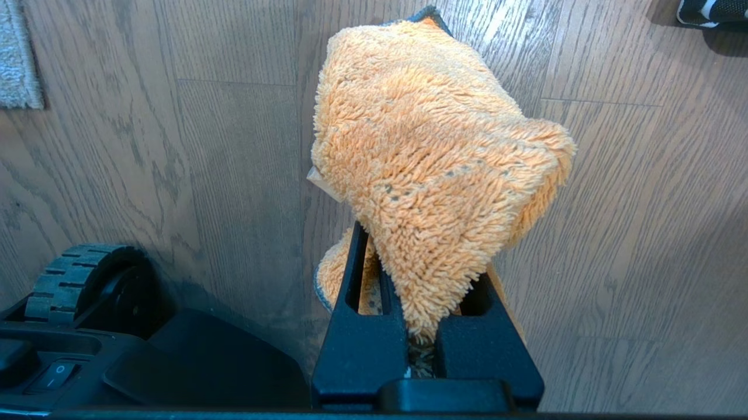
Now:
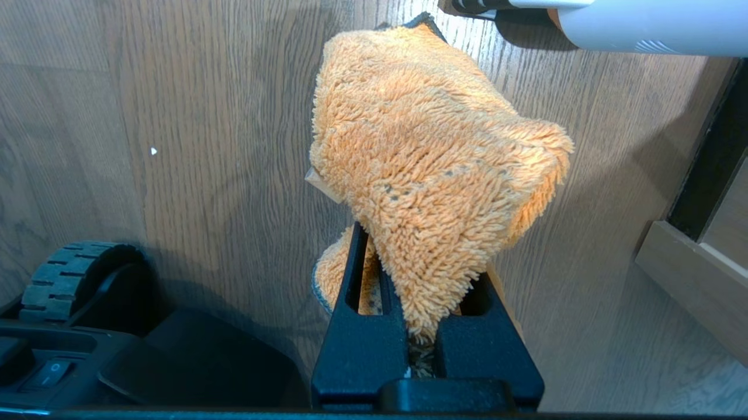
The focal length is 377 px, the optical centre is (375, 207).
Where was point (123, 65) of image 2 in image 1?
[311, 78]
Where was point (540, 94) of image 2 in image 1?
[732, 103]
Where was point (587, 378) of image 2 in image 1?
[726, 385]
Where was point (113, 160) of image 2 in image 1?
[283, 172]
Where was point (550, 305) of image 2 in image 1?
[701, 311]
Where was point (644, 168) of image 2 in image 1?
out of view
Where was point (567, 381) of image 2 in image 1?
[705, 387]
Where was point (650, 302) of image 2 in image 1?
out of view
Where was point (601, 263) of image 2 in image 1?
out of view
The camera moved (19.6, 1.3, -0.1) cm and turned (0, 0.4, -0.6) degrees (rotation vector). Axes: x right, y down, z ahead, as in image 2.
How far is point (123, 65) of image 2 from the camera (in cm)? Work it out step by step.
Match in image 1: (311, 78)
Lens distortion: small
With the camera's turn undone = (311, 78) rotated by (0, -0.4, 0.6) degrees = (310, 77)
Disparity in x = 310 − 123 = 187 px
Pixels from centre = 310 − 375 = -65 px
Depth = (focal length × move right − pixels from centre × move ahead) / disparity = (377 × 19.6 − (-65) × (-0.1)) / 187 = (7389.2 − 6.5) / 187 = 7382.7 / 187 = 39.5 cm
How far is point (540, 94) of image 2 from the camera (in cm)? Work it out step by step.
Match in image 1: (732, 103)
Lens distortion: small
With the camera's turn undone = (732, 103) rotated by (0, -0.4, 0.6) degrees = (728, 107)
Disparity in x = 728 − 540 = 188 px
Pixels from centre = 728 − 375 = 353 px
Depth = (focal length × move right − pixels from centre × move ahead) / disparity = (377 × 19.6 − 353 × (-0.1)) / 188 = (7389.2 − (-35.3)) / 188 = 7424.5 / 188 = 39.5 cm
